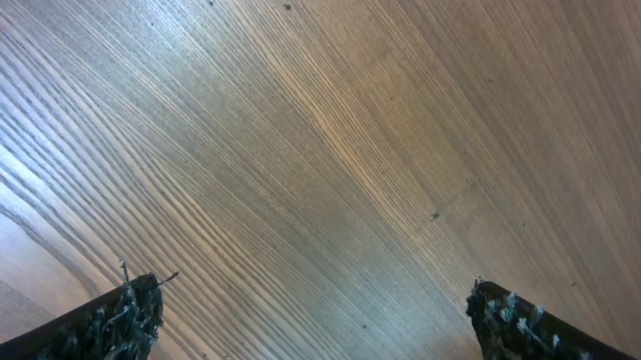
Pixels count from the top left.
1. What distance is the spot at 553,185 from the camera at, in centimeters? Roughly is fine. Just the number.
37
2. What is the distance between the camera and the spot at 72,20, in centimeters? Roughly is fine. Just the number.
24
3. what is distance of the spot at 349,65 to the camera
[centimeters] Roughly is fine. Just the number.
29
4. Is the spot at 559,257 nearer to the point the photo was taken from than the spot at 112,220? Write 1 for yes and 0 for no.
0
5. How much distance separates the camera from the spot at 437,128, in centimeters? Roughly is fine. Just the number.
32
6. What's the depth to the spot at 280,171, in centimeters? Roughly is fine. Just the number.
29
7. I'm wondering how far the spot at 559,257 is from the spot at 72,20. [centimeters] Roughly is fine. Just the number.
54
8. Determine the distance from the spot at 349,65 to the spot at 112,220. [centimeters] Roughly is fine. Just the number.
24
